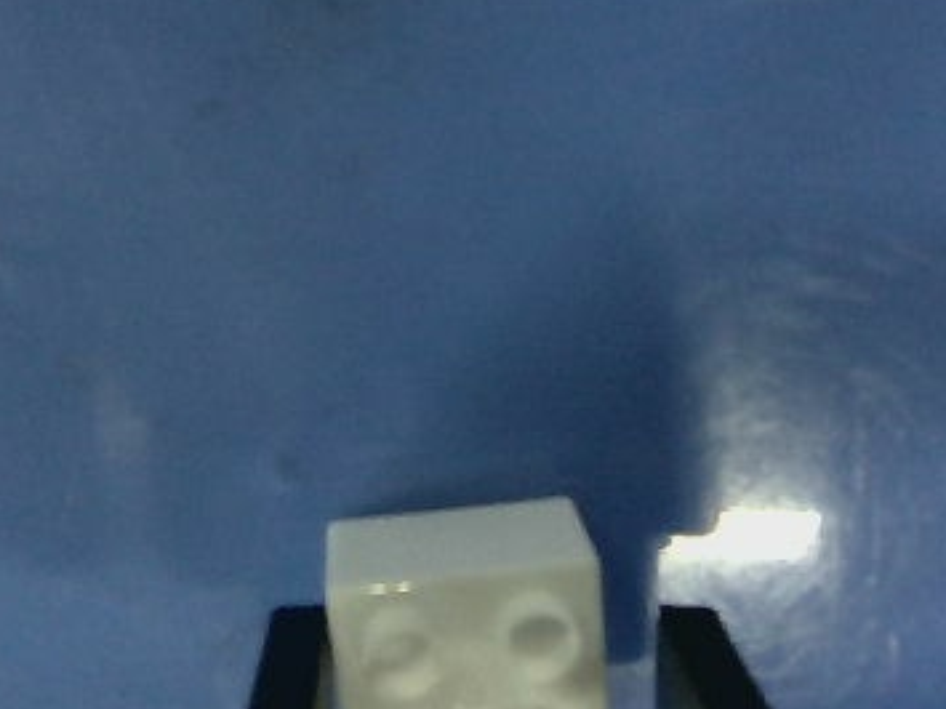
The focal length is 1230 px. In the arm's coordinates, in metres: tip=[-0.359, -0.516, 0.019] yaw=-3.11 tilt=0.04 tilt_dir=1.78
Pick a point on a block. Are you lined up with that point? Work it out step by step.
Block: at (465, 611)
Where the gripper would land: (505, 665)
Offset right in the picture ≈ -0.006 m
Offset up in the picture ≈ 0.012 m
Picture right, in the arm's axes = (cos(yaw), sin(yaw)) = (cos(-3.11), sin(-3.11)) = (-1.000, -0.032)
Picture up, in the arm's axes = (-sin(yaw), cos(yaw)) = (0.032, -1.000)
Move = offset right × picture right + offset up × picture up = -0.006 × (-1.000, -0.032) + 0.012 × (0.032, -1.000) = (0.006, -0.012) m
Goal = tip + move = (-0.359, -0.516) + (0.006, -0.012) = (-0.353, -0.528) m
Length of the move = √(0.006² + (-0.012)²) = 0.013 m
Lined up (within 0.02 m)? 0.013 < 0.02, so yes
